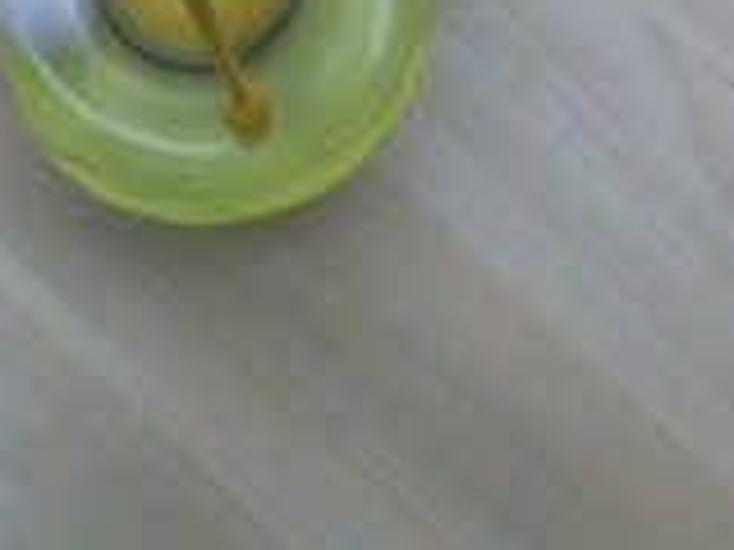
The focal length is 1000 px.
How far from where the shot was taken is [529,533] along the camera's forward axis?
9.53 inches

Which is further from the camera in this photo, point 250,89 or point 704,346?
point 704,346

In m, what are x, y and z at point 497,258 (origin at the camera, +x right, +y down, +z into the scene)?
(0.030, -0.004, 0.241)

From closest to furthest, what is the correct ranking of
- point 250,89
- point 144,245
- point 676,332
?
point 250,89, point 144,245, point 676,332

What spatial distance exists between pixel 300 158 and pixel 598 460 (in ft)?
0.371

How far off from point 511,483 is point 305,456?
49mm

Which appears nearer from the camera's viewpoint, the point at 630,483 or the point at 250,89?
the point at 250,89

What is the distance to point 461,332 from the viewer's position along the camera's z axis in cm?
24.0

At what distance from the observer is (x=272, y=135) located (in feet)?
0.584

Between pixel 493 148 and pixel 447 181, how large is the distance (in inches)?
0.53

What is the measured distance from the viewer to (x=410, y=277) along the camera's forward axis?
0.780 ft

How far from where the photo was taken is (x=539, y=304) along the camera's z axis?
0.797ft

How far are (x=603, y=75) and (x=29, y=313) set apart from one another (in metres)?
0.146

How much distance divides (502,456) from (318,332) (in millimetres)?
52

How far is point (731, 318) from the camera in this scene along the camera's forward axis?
9.88 inches

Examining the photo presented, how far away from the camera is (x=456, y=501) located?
0.784 ft

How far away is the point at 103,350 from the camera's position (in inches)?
8.86

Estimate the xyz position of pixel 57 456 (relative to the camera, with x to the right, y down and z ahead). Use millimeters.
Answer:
(-71, 42, 223)

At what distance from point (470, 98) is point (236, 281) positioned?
70 mm

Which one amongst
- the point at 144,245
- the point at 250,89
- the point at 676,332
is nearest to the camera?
the point at 250,89

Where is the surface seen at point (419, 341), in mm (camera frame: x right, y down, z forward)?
(11, 16, 238)

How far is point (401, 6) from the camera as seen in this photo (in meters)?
0.180

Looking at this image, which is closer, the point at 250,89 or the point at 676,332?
the point at 250,89
